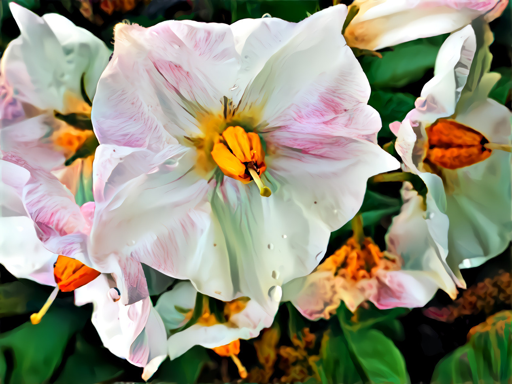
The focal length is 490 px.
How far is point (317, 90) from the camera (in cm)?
5.4
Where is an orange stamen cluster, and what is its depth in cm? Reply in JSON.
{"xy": [357, 260], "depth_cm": 6.0}
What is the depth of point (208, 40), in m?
0.051
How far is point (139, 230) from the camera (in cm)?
5.3
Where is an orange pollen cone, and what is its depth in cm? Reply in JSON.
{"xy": [241, 156], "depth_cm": 5.4}
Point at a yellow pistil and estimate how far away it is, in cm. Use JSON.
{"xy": [66, 281], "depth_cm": 5.8}
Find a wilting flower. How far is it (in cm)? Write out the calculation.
Location: (230, 151)
Edge pixels: (90, 254), (353, 59)
Apparent size = √((353 − 90)² + (254 − 59)²) = 327 px
Physical size ≈ 3.6 cm
Distance from the camera = focal length × physical size ÷ apparent size = 490 × 3.6 ÷ 327 = 5.4 cm
